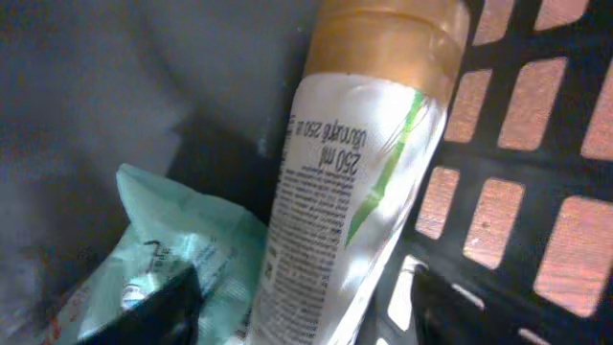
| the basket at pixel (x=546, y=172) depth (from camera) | 8.2 centimeters |
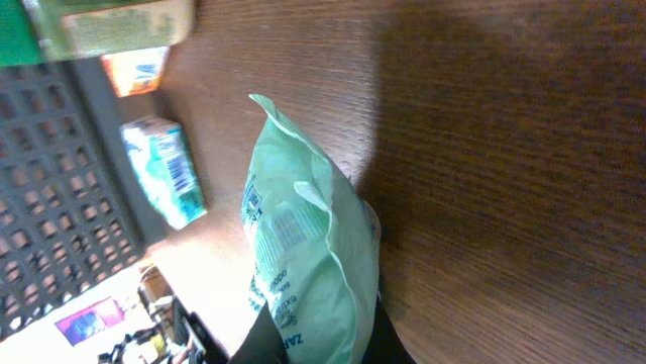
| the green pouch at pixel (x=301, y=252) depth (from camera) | 7.5 centimeters |
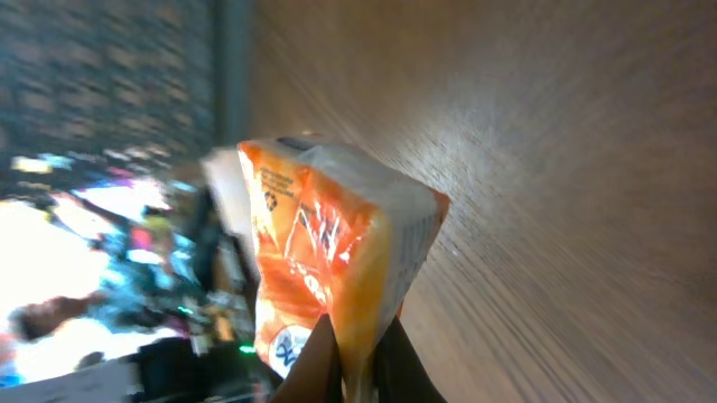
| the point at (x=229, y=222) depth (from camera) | 63.2 centimeters |
